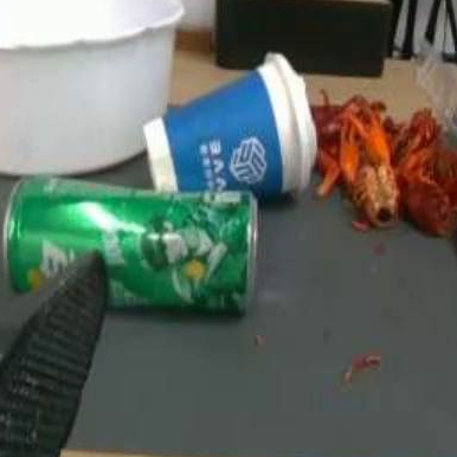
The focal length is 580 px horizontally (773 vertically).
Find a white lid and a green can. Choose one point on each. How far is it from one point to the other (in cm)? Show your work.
White lid: pixel (162, 171), depth ≈ 41.9 cm
Green can: pixel (178, 250), depth ≈ 32.8 cm
Gap across the image ≈ 4.7 cm
Depth gap = 41.9 − 32.8 = 9.1 cm
Distance = √(gap across the image² + depth gap²) = √(4.7² + 9.1²) = 10.2 cm
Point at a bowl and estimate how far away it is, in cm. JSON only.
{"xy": [52, 66], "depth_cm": 42.0}
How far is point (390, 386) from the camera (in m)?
0.320
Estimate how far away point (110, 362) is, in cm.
31.3
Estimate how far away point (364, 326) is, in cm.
35.9
